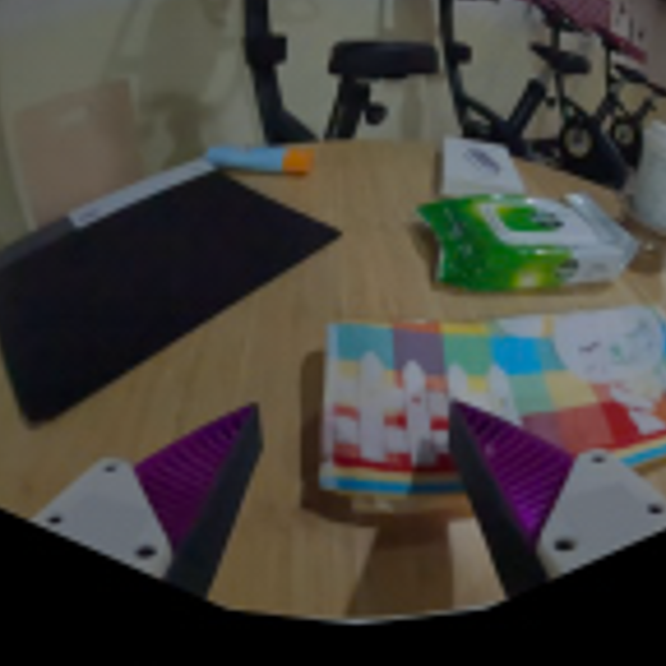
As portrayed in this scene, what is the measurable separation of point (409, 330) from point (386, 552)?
14.1 cm

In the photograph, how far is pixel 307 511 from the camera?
193 mm

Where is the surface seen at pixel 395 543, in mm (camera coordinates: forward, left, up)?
(180, -29, -106)

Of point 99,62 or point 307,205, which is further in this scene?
point 99,62

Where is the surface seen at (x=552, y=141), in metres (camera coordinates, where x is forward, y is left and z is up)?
(2.997, -2.017, 1.680)

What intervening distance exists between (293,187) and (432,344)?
30.0cm

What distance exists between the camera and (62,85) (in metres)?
1.14

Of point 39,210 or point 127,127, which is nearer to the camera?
point 39,210

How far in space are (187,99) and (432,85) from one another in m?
1.54

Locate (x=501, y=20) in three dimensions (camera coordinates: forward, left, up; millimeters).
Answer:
(2050, -1204, 2169)

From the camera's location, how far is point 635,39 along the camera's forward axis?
127.25 inches

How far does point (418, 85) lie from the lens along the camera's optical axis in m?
2.10

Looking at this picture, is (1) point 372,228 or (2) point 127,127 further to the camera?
(2) point 127,127

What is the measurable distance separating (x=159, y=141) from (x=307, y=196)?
1.55m

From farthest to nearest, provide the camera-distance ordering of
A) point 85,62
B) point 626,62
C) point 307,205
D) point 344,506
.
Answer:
point 626,62 → point 85,62 → point 307,205 → point 344,506

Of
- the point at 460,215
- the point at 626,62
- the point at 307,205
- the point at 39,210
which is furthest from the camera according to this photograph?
the point at 626,62

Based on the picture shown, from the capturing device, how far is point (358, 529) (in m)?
0.19

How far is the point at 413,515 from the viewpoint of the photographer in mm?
191

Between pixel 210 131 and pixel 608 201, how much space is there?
174.9cm

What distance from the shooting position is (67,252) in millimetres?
322

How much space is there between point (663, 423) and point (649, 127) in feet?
1.19

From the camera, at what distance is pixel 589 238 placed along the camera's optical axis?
1.050 feet

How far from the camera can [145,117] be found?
1.47 metres
